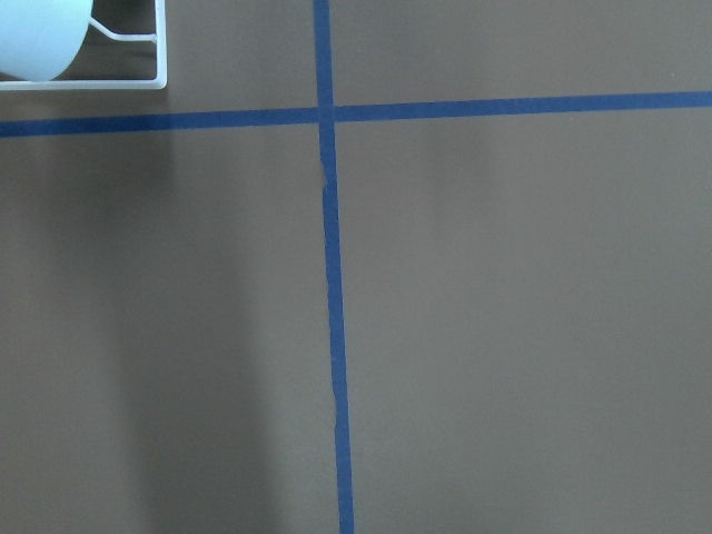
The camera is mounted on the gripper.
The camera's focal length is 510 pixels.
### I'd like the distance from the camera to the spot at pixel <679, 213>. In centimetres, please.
34.2 centimetres

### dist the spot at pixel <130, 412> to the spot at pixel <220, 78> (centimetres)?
22.3 centimetres

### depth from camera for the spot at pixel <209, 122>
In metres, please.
0.323 metres

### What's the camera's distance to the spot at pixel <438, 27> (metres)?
0.324 metres

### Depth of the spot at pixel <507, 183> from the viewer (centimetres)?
33.5 centimetres

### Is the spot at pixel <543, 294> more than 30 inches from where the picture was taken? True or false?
false

